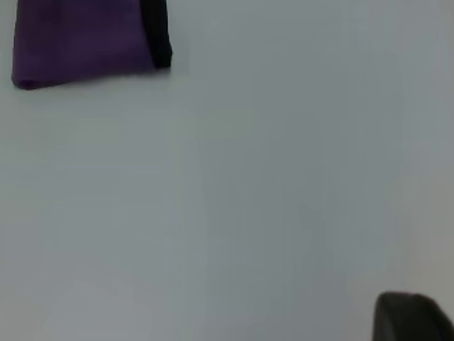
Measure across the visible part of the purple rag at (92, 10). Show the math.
True span ~ 10.3 cm
Edges: (17, 17), (165, 4)
Span in the image = sqrt((165 - 17)**2 + (17 - 4)**2) = 149 px
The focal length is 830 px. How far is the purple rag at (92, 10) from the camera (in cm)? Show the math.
Distance = focal length * true span / span in the image = 830 * 10.3 / 149 = 57.4 cm
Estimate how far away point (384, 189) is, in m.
0.522
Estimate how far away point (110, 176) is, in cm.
52.7
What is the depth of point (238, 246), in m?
0.502
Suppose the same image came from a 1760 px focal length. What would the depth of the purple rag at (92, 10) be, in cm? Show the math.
Distance = focal length * true span / span in the image = 1760 * 10.3 / 149 = 121.7 cm
